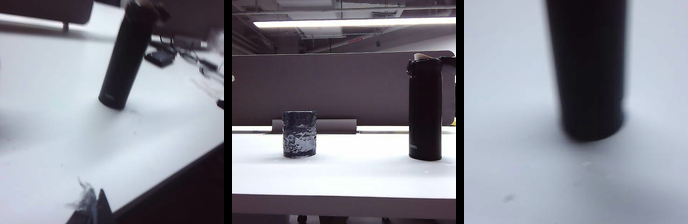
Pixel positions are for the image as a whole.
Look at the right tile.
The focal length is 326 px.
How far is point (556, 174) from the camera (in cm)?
26.7
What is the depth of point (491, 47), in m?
0.453
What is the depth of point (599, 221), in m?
0.230
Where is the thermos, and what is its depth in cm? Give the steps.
Position in the image: (587, 40)
Opposite edges: (551, 41), (625, 41)
Size in the image = 625 - 551 = 74 px
True size ≈ 5.5 cm
Depth = focal length · true size / size in the image = 326 · 5.5 / 74 = 24.2 cm
